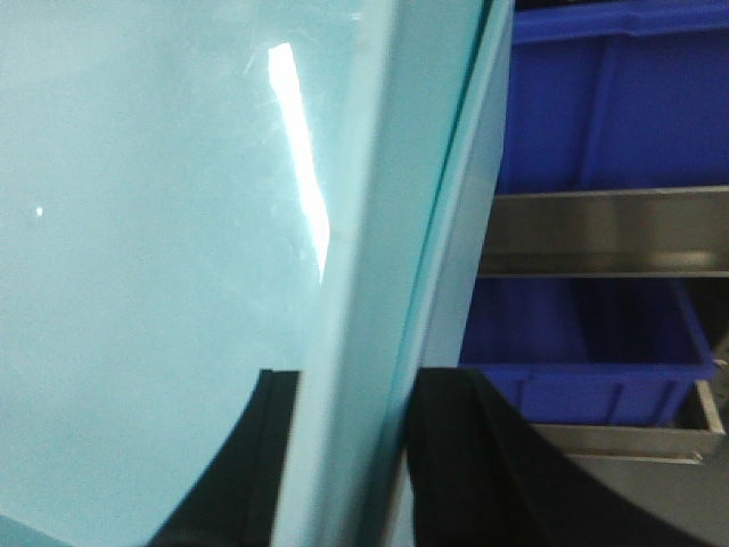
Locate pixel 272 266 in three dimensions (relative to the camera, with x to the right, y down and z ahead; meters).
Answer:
(-0.033, 0.004, 0.204)

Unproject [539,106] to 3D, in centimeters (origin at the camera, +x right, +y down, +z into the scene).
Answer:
(12.8, -10.9, 41.4)

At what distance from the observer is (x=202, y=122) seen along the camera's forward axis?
0.682 feet

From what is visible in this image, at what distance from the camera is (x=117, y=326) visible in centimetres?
21.9

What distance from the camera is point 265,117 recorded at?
201 mm

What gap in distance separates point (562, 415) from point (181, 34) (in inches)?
33.15

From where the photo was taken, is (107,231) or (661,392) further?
(661,392)

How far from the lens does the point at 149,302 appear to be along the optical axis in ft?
0.70

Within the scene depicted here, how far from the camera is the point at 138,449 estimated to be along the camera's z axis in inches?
8.44

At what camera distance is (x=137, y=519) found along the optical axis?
0.701 ft

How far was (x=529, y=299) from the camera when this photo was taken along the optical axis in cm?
92.9

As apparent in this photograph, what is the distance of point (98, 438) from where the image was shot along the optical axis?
216mm

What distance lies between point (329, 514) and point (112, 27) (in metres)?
0.20

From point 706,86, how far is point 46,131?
1.313 ft

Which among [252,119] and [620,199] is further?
[620,199]

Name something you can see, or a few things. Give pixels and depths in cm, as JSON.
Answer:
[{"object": "blue bin", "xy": [149, 228], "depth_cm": 21.5}]

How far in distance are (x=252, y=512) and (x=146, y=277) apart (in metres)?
0.16
